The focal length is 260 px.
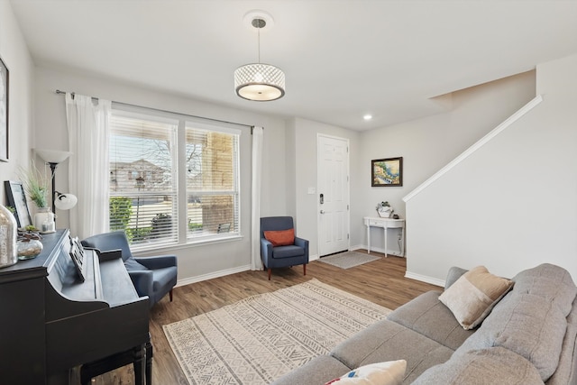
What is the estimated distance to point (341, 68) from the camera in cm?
283

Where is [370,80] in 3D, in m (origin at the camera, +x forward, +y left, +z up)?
(3.15, -0.99, 1.34)

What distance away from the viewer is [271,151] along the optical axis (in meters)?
4.58

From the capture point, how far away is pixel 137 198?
3346 millimetres

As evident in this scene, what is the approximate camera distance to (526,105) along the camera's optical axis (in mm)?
2885

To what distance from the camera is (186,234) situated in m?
3.69

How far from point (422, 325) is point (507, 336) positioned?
0.82 metres

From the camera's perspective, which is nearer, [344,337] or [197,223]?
[344,337]

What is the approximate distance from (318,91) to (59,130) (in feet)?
9.86

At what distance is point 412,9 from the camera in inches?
75.3

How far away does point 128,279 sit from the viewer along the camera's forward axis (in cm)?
187

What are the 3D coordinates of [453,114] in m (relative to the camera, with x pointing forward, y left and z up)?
(4.38, -2.77, 1.31)

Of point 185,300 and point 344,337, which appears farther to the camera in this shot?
point 185,300

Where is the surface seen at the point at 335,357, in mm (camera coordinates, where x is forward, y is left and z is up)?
(1356, -245, -855)

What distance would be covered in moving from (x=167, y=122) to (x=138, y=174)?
30.9 inches

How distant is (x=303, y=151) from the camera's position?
4.71m

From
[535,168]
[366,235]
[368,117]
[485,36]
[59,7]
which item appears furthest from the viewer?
[366,235]

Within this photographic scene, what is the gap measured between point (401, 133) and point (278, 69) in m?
3.85

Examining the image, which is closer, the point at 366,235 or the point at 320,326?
the point at 320,326

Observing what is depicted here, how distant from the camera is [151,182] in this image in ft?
11.3

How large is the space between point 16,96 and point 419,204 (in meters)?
4.49

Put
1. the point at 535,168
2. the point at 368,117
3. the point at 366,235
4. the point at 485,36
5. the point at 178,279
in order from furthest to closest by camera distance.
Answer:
the point at 366,235, the point at 368,117, the point at 178,279, the point at 535,168, the point at 485,36

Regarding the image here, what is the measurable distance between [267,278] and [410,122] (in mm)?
3853
